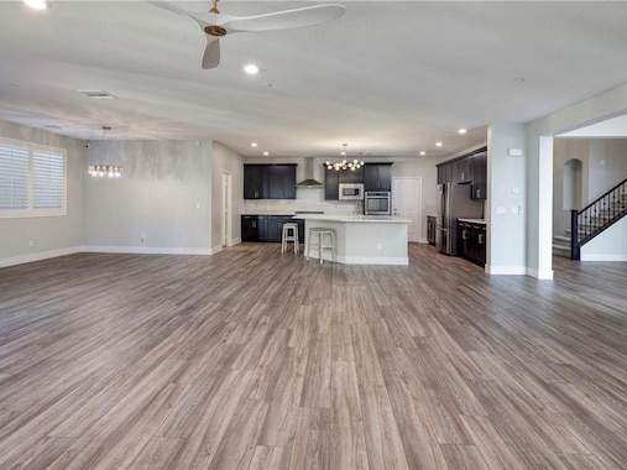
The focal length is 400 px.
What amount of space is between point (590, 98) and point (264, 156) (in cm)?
844

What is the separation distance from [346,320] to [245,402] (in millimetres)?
1957

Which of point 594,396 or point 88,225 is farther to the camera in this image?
point 88,225

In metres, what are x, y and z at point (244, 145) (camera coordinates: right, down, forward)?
(-1.75, -2.24, 9.95)

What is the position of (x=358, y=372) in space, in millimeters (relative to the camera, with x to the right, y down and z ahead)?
(310, 979, 2877)

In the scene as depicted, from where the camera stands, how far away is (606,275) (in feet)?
24.6

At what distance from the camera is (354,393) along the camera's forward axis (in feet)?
8.35

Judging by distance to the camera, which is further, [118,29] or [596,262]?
[596,262]

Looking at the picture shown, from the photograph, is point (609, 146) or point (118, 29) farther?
point (609, 146)

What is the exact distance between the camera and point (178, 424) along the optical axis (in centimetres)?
211

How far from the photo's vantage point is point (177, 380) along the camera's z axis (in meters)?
2.66

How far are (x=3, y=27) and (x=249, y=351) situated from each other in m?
3.47

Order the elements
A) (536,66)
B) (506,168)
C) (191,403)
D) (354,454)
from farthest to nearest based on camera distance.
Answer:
(506,168)
(536,66)
(191,403)
(354,454)

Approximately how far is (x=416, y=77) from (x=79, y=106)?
194 inches

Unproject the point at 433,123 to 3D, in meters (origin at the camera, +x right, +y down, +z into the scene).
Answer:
(2.10, -1.97, 7.24)

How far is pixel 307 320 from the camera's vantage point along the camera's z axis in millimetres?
4149

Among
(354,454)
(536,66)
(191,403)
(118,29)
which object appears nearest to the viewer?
(354,454)

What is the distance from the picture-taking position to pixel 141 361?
2957mm

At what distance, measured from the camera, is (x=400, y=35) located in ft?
11.5

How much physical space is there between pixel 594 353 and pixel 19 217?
8.98m

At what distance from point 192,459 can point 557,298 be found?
5250 millimetres

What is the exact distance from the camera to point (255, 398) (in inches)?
95.8

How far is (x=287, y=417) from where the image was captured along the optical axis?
224 cm
